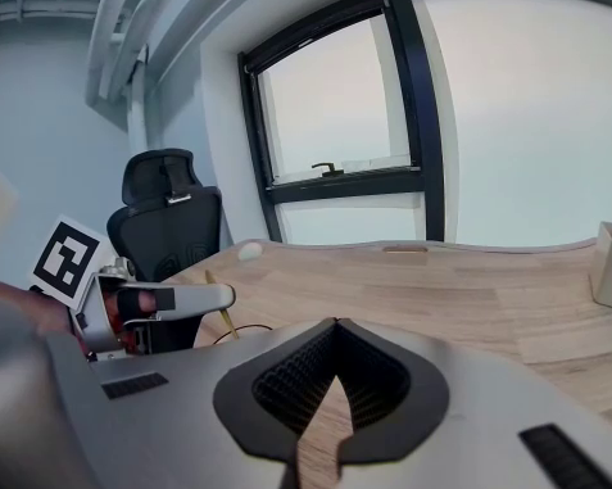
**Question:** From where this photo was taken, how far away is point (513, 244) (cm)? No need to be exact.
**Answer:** 53 cm, roughly.

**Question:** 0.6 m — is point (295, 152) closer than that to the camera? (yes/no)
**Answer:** no

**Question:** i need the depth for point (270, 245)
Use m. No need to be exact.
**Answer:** Point (270, 245) sits about 0.70 m away.

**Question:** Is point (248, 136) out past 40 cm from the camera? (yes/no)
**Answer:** yes

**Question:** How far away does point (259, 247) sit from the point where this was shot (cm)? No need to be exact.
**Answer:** Point (259, 247) sits about 66 cm away.

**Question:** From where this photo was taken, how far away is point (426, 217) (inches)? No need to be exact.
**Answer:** Close to 25 in.

